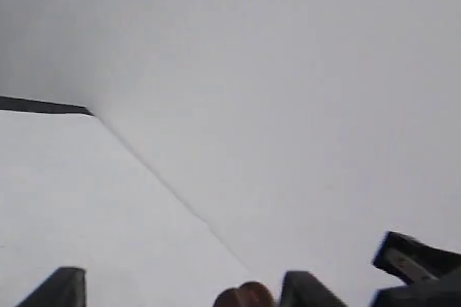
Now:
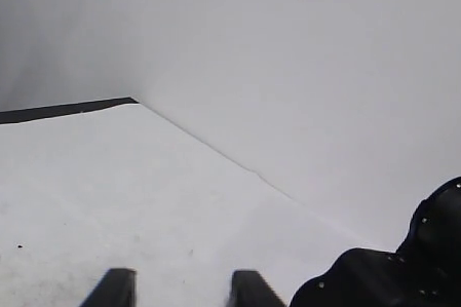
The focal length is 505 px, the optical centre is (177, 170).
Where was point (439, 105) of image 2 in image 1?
[364, 187]
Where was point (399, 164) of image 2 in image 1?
[316, 238]
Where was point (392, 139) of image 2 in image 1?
[313, 211]
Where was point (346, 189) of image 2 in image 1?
[258, 253]
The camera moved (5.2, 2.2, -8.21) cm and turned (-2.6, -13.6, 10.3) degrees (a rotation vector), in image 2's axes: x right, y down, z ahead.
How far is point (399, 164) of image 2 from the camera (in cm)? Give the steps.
Match in image 1: (316, 238)
Lens distortion: small
With the camera's turn undone = (316, 238) rotated by (2.6, 13.6, -10.3) degrees = (465, 181)
Disparity in x = 465 − 399 = 66 px
Pixels from centre = 465 − 177 = 288 px
Depth = (focal length × move right − pixels from centre × move ahead) ÷ disparity = (505 × 5.2 − 288 × (-8.21)) ÷ 66 = (2626 − (-2364.48)) ÷ 66 = 4990.48 ÷ 66 = 75.6 cm
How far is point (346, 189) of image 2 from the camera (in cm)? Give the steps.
Match in image 1: (258, 253)
Lens distortion: small
With the camera's turn undone = (258, 253) rotated by (2.6, 13.6, -10.3) degrees = (400, 207)
Disparity in x = 400 − 346 = 54 px
Pixels from centre = 400 − 177 = 223 px
Depth = (focal length × move right − pixels from centre × move ahead) ÷ disparity = (505 × 5.2 − 223 × (-8.21)) ÷ 54 = (2626 − (-1830.83)) ÷ 54 = 4456.83 ÷ 54 = 82.5 cm
